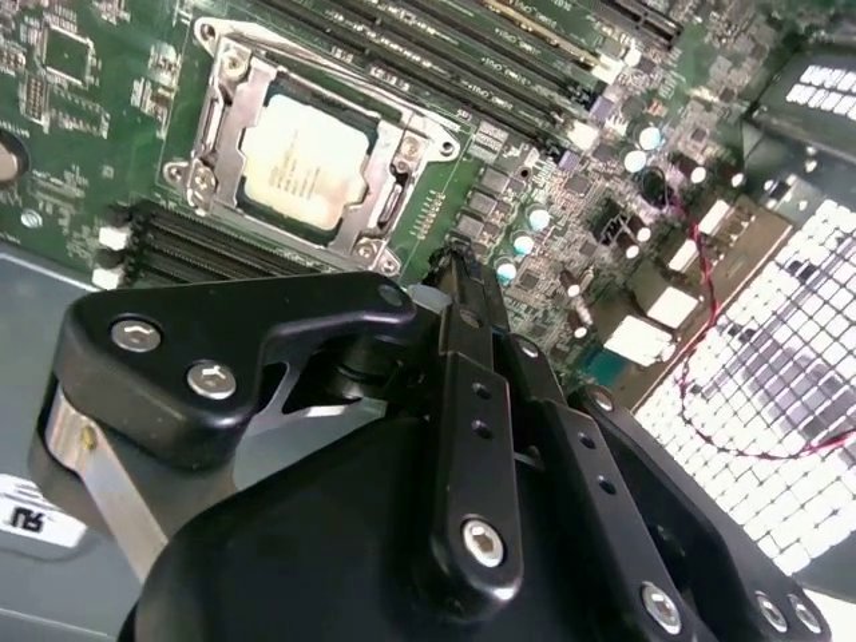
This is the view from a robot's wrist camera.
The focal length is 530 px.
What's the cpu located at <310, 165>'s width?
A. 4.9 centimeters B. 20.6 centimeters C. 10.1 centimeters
A. 4.9 centimeters
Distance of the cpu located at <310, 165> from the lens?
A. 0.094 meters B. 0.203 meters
B. 0.203 meters
